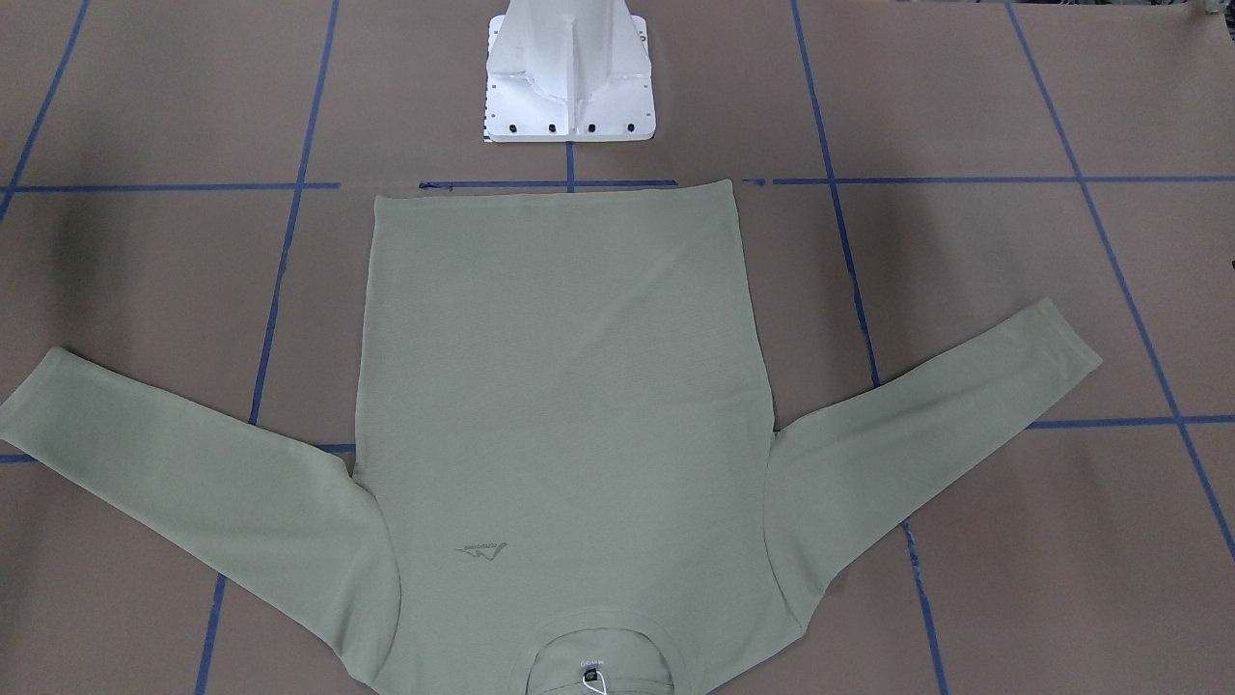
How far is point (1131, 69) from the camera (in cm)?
116.4
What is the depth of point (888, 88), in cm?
111.8
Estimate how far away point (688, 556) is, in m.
0.764
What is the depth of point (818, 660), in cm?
74.1
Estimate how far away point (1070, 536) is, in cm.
81.2
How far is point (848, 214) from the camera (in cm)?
100.4
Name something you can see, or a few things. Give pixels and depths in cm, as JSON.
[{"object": "olive green long-sleeve shirt", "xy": [561, 471], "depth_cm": 81.3}, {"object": "white paper clothing tag", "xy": [593, 680], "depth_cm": 71.8}]
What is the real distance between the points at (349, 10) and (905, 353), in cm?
105.0
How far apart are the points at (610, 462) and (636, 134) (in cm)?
51.9
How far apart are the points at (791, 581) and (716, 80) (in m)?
0.794
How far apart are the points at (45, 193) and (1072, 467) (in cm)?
144.6
